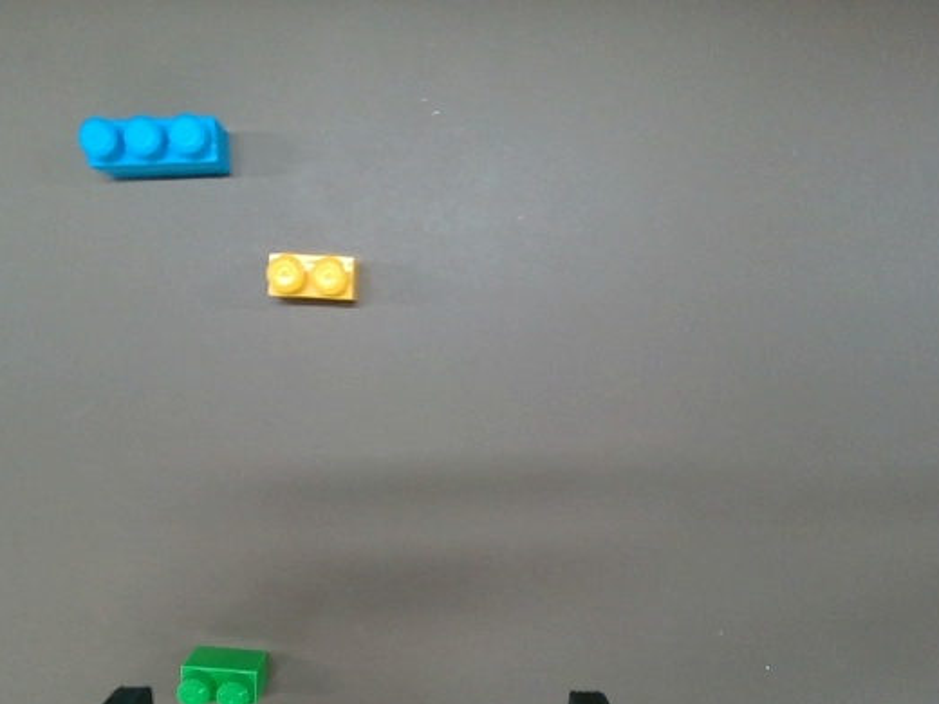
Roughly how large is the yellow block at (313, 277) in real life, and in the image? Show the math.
Actual span ≈ 6.3 cm
Opposite edges: (267, 274), (355, 280)
Apparent span = √((355 - 267)² + (280 - 274)²) = 88 px
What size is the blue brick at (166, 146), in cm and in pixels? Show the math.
Actual span ≈ 10.0 cm
Opposite edges: (82, 149), (228, 144)
Apparent span = √((228 - 82)² + (149 - 144)²) = 146 px
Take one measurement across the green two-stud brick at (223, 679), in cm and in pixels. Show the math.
Actual span ≈ 6.8 cm
Opposite edges: (181, 677), (266, 681)
Apparent span = √((266 - 181)² + (681 - 677)²) = 85 px
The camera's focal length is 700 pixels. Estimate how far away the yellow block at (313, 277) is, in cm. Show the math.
Distance from the camera = focal length · actual span / apparent span = 700 · 6.3 / 88 = 50.1 cm
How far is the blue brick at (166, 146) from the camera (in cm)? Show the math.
Distance from the camera = focal length · actual span / apparent span = 700 · 10.0 / 146 = 47.9 cm
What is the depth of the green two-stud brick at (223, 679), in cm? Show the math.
Distance from the camera = focal length · actual span / apparent span = 700 · 6.8 / 85 = 56.0 cm
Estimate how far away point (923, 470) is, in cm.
57.2
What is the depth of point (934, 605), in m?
0.592
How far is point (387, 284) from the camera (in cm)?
54.9
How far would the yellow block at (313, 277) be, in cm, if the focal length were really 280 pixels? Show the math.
Distance from the camera = focal length · actual span / apparent span = 280 · 6.3 / 88 = 20.0 cm
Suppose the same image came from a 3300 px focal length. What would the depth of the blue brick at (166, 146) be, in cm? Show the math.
Distance from the camera = focal length · actual span / apparent span = 3300 · 10.0 / 146 = 226.0 cm
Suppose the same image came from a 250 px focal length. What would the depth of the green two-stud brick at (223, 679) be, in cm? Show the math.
Distance from the camera = focal length · actual span / apparent span = 250 · 6.8 / 85 = 20.0 cm
